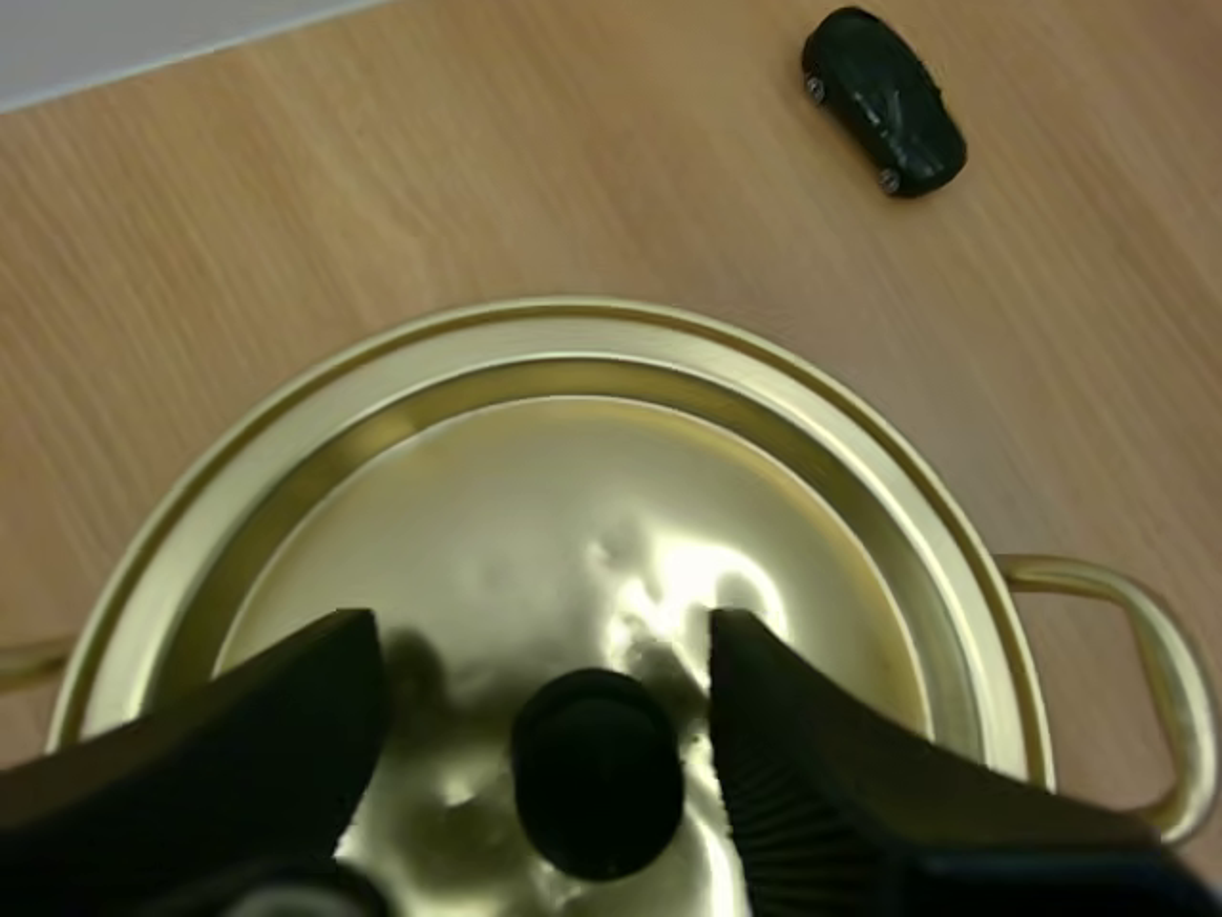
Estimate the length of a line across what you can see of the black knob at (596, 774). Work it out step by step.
Physical size ≈ 2.6 cm
Endpoints: (514, 782), (682, 767)
Size in pixels = √((682 − 514)² + (782 − 767)²) = 169 px
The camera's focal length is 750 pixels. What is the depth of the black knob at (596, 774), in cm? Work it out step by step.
Distance from the camera = focal length × physical size ÷ size in pixels = 750 × 2.6 ÷ 169 = 11.5 cm
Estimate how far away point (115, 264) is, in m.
0.210
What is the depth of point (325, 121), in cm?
23.0
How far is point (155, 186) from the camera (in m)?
0.217
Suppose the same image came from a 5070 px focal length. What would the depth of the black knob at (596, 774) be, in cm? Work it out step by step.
Distance from the camera = focal length × physical size ÷ size in pixels = 5070 × 2.6 ÷ 169 = 78.0 cm
